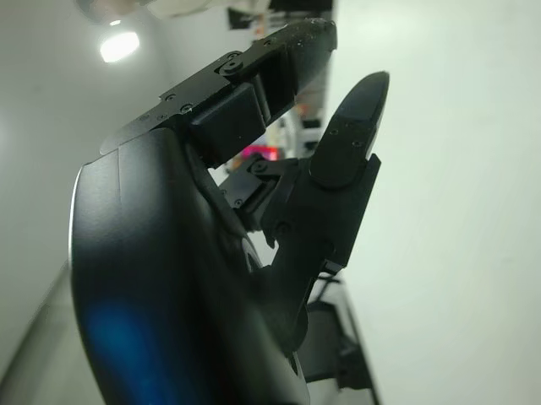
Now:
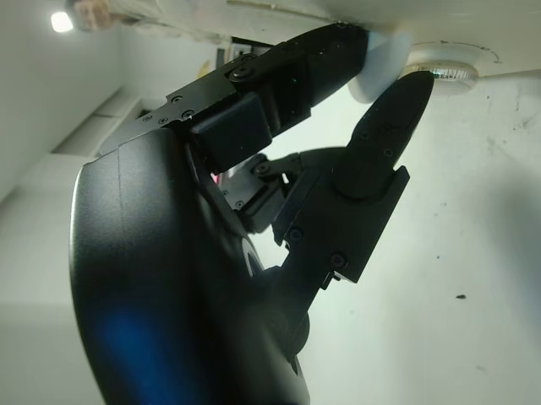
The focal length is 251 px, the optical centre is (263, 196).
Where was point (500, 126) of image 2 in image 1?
out of view
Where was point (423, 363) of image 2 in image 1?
out of view
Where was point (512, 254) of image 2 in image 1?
out of view
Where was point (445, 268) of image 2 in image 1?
out of view
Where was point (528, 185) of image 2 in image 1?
out of view
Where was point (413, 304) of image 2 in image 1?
out of view
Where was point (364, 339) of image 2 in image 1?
out of view
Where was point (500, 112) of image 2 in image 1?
out of view
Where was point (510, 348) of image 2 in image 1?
out of view
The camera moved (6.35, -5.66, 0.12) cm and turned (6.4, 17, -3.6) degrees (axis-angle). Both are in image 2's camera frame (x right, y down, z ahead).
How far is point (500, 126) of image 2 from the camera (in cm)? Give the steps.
Match in image 1: out of view, so can't triangulate
Depth by eye ≈ 9.6 cm
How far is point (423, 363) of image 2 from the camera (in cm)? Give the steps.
Match in image 1: out of view, so can't triangulate
Depth by eye ≈ 12.7 cm
